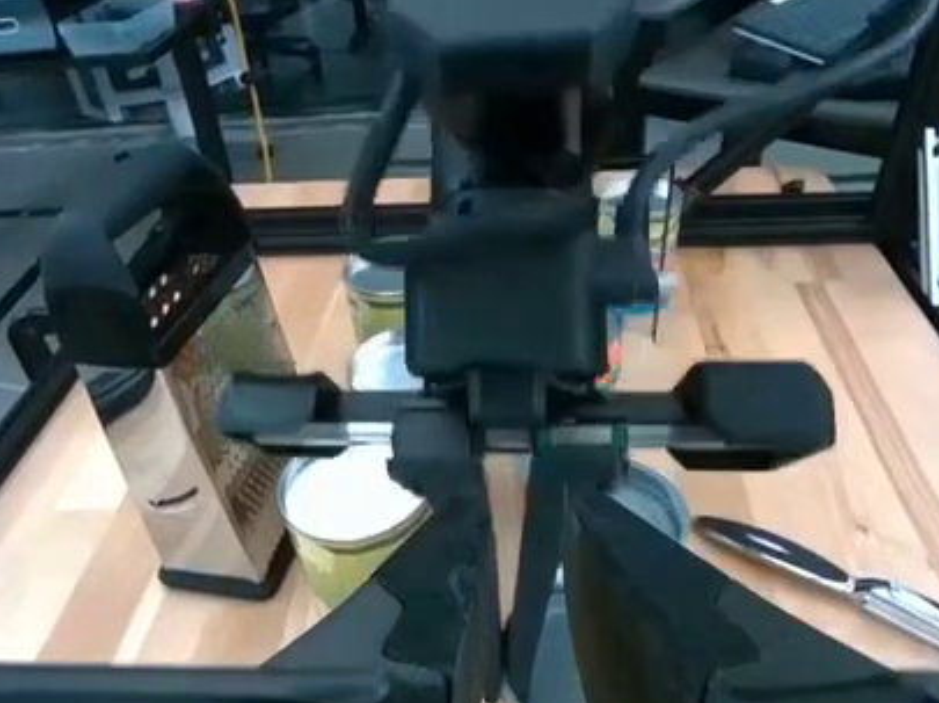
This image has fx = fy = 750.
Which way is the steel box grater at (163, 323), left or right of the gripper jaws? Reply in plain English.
With respect to the fingers, the steel box grater at (163, 323) is located on the left.

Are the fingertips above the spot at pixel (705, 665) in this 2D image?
Yes.

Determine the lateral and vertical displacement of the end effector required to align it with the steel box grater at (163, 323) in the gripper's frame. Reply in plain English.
The sideways and vertical offset from the gripper's axis to the steel box grater at (163, 323) is 0.146 m to the left and 0.039 m down.

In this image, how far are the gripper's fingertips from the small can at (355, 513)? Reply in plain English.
The gap from the gripper tips to the small can at (355, 513) is around 0.214 m.

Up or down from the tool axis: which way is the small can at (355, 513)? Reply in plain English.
In the tool frame, the vertical direction toward the small can at (355, 513) is down.

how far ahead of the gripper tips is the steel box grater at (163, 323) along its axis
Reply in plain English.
The forward distance from the fingertips along the approach axis to the steel box grater at (163, 323) is 0.243 m.

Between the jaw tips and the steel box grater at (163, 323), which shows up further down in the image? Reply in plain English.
In the image, the jaw tips appear further down.

